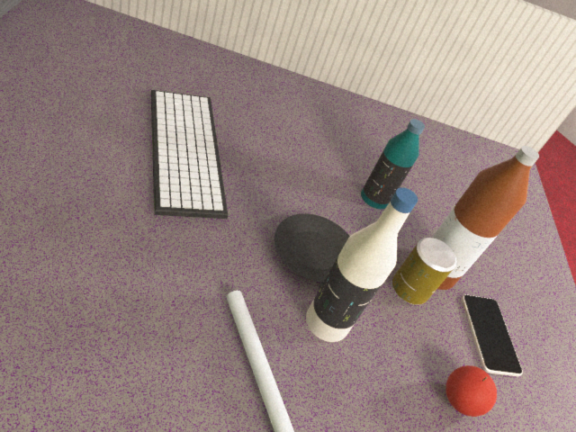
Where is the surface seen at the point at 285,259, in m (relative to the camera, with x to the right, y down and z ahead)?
(-0.004, 0.077, 0.926)

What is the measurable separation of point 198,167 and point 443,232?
0.474 metres

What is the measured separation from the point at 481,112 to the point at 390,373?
84.6cm

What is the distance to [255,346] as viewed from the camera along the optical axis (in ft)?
2.554

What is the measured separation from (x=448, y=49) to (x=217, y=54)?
1.896ft

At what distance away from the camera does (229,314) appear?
0.833 metres

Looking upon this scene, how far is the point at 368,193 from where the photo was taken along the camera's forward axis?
3.616 ft

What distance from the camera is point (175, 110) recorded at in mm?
1117

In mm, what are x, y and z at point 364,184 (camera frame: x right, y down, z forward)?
(163, -66, 1120)

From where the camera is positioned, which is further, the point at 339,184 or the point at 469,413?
the point at 339,184

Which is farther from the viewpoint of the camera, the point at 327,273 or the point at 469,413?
the point at 327,273

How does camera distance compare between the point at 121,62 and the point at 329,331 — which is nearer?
the point at 329,331

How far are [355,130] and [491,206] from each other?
1.660 ft

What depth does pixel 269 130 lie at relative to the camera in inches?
46.88

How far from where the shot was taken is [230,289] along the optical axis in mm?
866

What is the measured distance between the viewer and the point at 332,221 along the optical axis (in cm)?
102.5

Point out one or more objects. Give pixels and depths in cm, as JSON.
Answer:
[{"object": "keyboard", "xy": [185, 157], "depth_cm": 102.7}, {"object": "bottle", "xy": [359, 271], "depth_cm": 72.9}]

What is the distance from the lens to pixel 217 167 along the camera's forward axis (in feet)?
3.399
